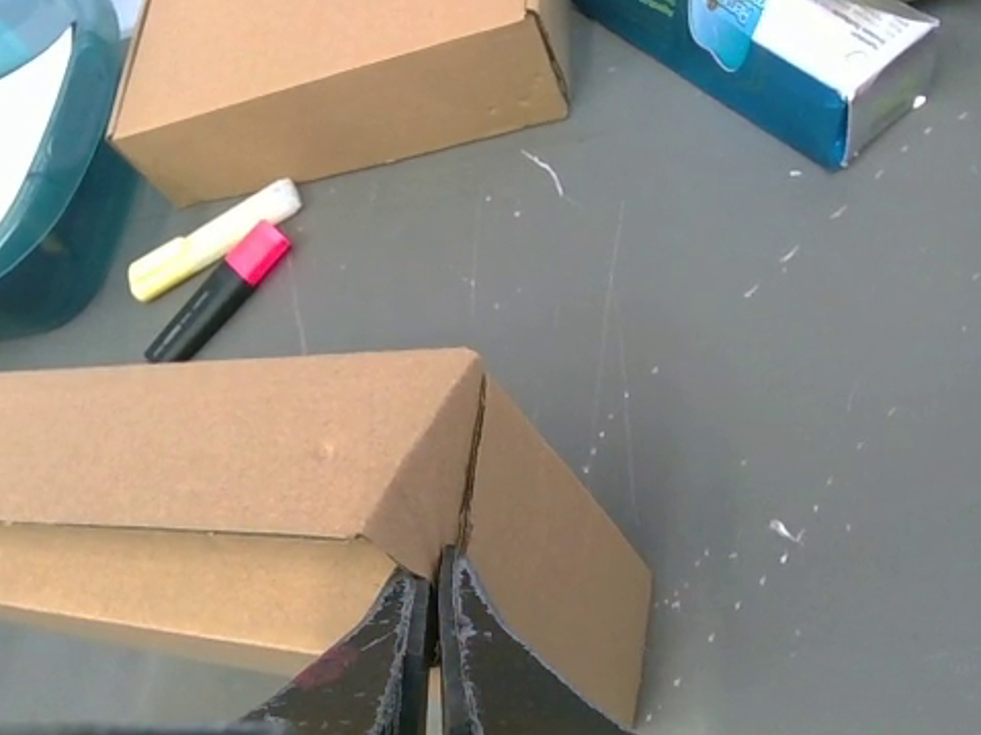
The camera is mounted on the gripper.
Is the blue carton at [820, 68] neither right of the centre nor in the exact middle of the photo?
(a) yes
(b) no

b

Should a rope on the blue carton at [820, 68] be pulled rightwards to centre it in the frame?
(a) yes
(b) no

b

